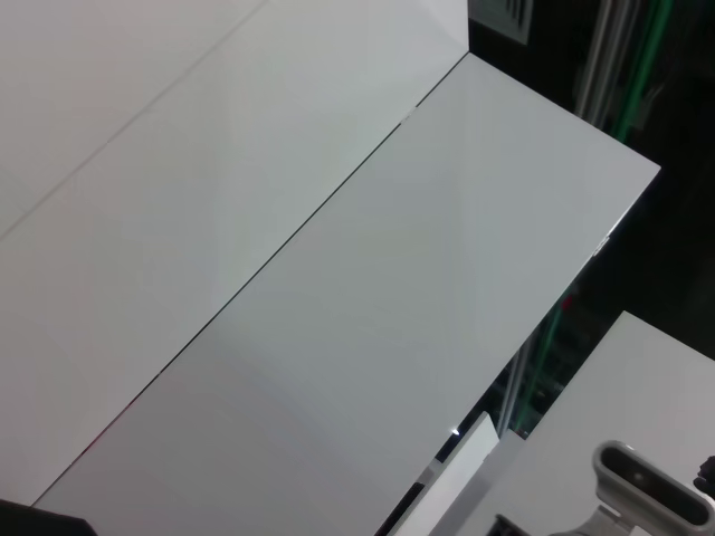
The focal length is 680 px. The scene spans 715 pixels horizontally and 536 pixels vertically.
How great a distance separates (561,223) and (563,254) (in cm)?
5.3

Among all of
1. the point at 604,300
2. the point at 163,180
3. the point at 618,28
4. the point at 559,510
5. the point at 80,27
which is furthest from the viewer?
the point at 604,300

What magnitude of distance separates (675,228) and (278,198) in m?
3.284

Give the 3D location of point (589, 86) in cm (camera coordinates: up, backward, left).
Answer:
(81.7, -302.8, -105.3)

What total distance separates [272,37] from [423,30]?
0.355 m

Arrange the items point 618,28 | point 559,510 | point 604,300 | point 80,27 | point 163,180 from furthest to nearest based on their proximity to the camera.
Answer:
point 604,300 → point 618,28 → point 559,510 → point 163,180 → point 80,27

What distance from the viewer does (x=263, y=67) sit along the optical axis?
2.776 ft

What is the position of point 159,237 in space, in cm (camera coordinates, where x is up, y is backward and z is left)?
(4.2, -84.3, 23.6)

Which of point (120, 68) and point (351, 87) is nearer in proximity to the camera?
point (120, 68)

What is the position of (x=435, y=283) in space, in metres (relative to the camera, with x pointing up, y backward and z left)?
(-0.018, -1.038, -0.129)

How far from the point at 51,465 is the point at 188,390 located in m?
0.193

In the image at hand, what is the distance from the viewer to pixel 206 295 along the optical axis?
97.4 cm

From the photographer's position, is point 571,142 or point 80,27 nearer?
point 80,27

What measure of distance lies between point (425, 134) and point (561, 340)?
3.977 m

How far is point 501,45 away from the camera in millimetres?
3434

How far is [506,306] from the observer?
1025 millimetres

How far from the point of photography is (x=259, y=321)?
1.007 metres

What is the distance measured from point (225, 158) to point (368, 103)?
0.986 feet

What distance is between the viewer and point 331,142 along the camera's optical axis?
1.039 m

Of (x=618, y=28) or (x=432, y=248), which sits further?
(x=618, y=28)

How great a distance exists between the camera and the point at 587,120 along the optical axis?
319.1 centimetres

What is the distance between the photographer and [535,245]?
3.507 feet

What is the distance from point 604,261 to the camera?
4.265 metres
